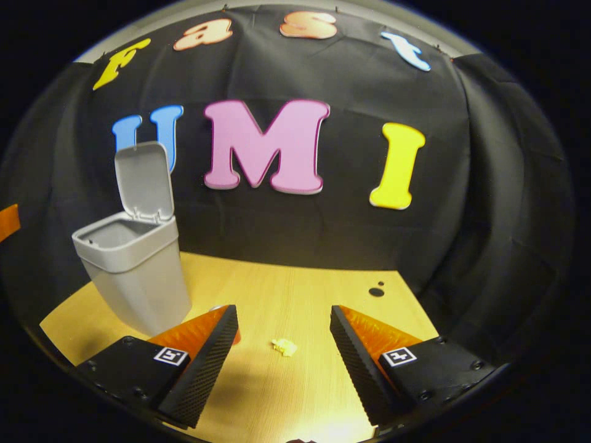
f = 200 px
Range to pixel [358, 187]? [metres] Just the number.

0.531

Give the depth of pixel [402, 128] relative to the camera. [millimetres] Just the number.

464

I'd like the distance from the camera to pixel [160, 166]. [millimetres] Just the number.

314

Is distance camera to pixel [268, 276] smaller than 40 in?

Yes.

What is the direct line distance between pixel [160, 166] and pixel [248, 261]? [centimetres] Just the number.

46.8

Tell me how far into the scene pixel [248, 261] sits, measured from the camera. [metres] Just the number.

0.666

